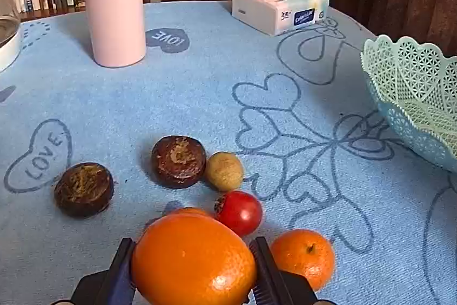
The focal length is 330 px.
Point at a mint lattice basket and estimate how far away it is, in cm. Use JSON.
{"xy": [429, 95], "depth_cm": 32.4}
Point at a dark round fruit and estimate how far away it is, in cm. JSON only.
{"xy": [83, 188], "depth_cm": 21.0}
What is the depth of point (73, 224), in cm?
21.3
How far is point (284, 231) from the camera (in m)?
0.213
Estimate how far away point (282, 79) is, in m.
0.338
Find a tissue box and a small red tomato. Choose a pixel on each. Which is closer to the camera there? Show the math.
Tissue box: pixel (288, 7), depth ≈ 40.7 cm
Small red tomato: pixel (240, 210), depth ≈ 20.0 cm
Compare the depths: 20.0 < 40.7
Closer to the camera: small red tomato
